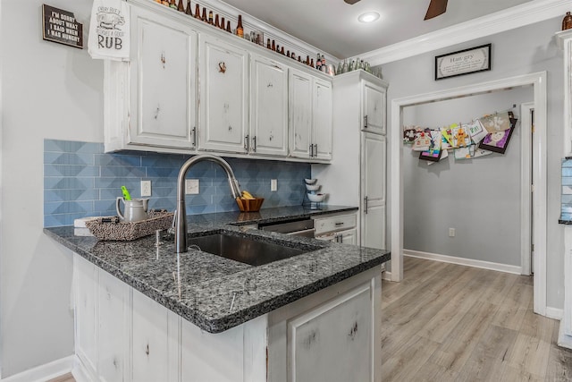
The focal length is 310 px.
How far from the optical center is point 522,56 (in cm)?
273

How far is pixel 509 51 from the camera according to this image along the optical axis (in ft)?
9.18

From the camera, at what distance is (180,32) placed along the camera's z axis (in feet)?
6.77

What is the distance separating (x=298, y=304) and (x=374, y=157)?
2.88 m

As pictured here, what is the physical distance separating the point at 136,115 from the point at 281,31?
75.1 inches

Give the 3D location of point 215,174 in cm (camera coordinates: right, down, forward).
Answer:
(-61, -14, 268)

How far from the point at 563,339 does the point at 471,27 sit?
2.74m

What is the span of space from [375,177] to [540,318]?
1.88m

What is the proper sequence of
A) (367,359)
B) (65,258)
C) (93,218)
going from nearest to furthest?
1. (367,359)
2. (93,218)
3. (65,258)

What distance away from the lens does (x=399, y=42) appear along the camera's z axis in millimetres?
3398

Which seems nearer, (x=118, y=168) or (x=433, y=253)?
(x=118, y=168)

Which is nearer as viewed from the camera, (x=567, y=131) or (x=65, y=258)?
(x=65, y=258)

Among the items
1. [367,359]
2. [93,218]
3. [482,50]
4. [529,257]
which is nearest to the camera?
[367,359]

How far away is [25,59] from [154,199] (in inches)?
43.1

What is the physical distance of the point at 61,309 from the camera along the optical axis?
1888 millimetres

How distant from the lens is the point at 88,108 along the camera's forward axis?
197cm

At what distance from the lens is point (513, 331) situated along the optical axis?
2365 millimetres

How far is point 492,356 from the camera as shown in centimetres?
204

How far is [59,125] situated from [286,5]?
1987 millimetres

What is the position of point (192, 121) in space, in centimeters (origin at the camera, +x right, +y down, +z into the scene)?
(-65, -49, 216)

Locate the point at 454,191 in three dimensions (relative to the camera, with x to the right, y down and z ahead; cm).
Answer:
(239, 1, 437)

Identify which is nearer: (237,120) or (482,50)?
(237,120)

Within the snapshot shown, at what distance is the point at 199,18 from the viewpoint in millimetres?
2324
